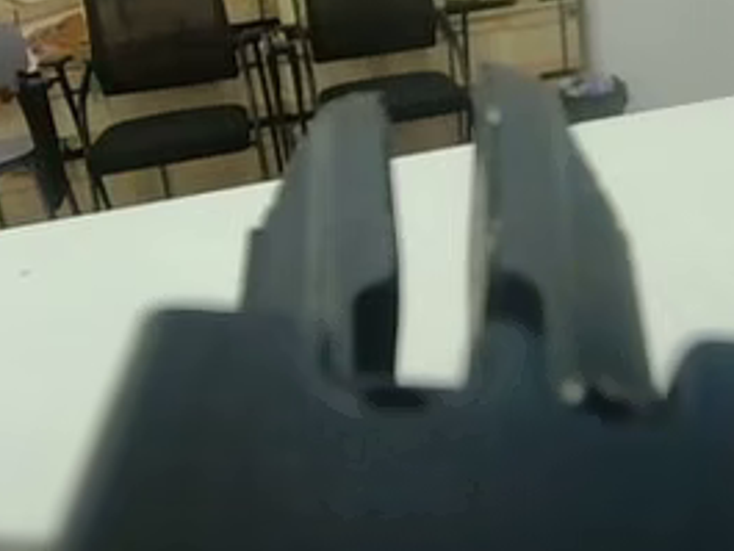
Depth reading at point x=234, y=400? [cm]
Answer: About 6.3 cm from the camera.
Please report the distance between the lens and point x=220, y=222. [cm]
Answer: The camera is 60.1 cm from point x=220, y=222.
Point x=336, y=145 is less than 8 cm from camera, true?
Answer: no
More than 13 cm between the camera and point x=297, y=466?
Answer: no
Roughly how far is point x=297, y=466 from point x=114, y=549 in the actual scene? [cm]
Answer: Around 1.2 cm.
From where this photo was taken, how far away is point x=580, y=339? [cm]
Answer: Somewhere near 7.0 cm.
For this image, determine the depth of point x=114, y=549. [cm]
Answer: Around 5.5 cm.
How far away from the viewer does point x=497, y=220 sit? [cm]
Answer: 8.4 cm.
